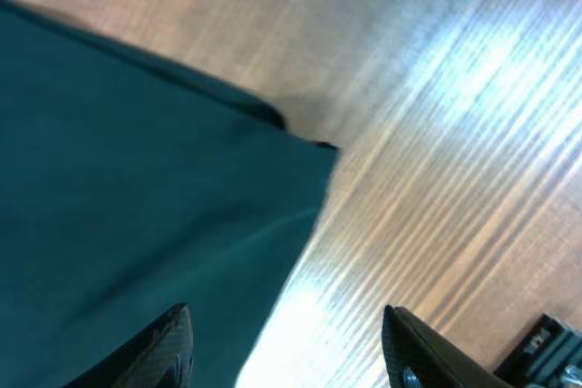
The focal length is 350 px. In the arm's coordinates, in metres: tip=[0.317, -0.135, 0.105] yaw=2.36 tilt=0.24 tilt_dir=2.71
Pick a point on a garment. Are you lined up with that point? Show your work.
Garment: pixel (139, 193)
Going straight down, the gripper lands at: (251, 187)
Gap right in the image ≈ -0.060 m
Gap up in the image ≈ 0.001 m
Image right, in the arm's axes = (cos(yaw), sin(yaw)) = (cos(2.36), sin(2.36)) = (-0.710, 0.704)
Image up, in the arm's axes = (-sin(yaw), cos(yaw)) = (-0.704, -0.710)
Move = gap right × image right + gap up × image up = -0.060 × (-0.710, 0.704) + 0.001 × (-0.704, -0.710) = (0.042, -0.043) m
Target = tip + move = (0.317, -0.135) + (0.042, -0.043) = (0.359, -0.178) m
Distance to move = √(0.042² + (-0.043)²) = 0.060 m
Lined up (within 0.02 m)? 0.060 ≥ 0.02, so no
